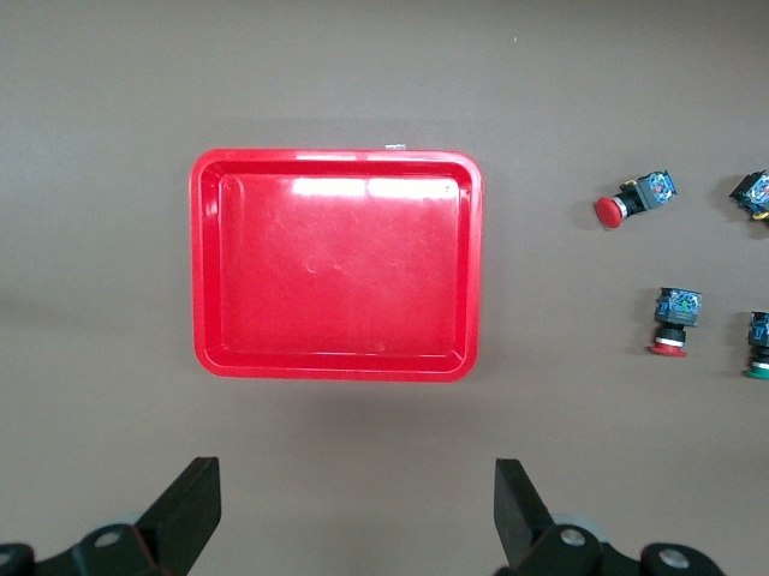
1. What is the lateral distance, with direction, from the gripper tips to the tray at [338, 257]? In cm, please. Leave out the unit. Use signs: + is right.
-5.1
2. How far away along the pointing direction is the tray from the gripper fingertips? In cm, please. Leave out the unit.
41.2
